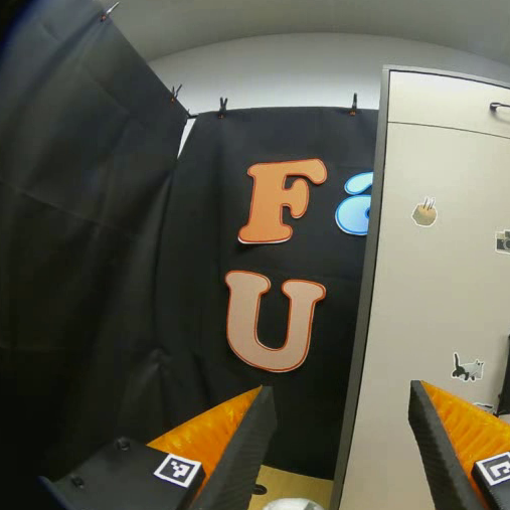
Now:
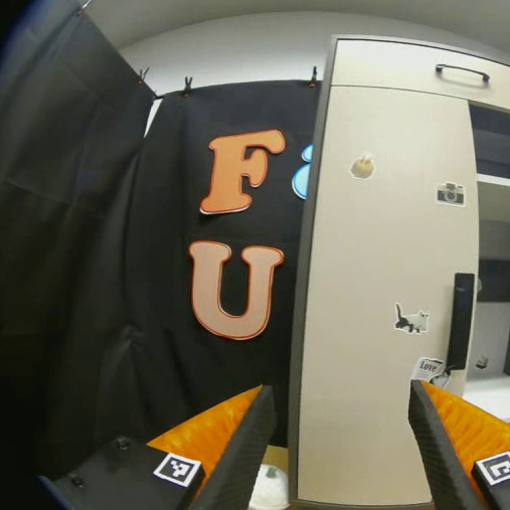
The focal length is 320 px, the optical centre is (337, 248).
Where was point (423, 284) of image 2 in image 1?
[480, 332]
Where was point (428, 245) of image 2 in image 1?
[485, 294]
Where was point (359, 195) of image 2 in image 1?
[420, 240]
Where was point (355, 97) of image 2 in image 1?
[413, 135]
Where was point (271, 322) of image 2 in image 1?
[309, 357]
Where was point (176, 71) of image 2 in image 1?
[210, 91]
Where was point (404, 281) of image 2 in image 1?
[462, 329]
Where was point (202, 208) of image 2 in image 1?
[241, 237]
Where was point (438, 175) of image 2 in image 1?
[496, 222]
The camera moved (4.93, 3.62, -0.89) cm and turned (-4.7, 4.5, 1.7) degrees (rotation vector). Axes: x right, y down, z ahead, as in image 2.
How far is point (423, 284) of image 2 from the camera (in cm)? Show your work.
Match in image 1: (480, 332)
Lens distortion: too large to triangulate
Depth ≈ 43.3 cm
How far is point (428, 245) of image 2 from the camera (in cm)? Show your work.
Match in image 1: (485, 294)
Lens distortion: too large to triangulate
Depth ≈ 43.8 cm
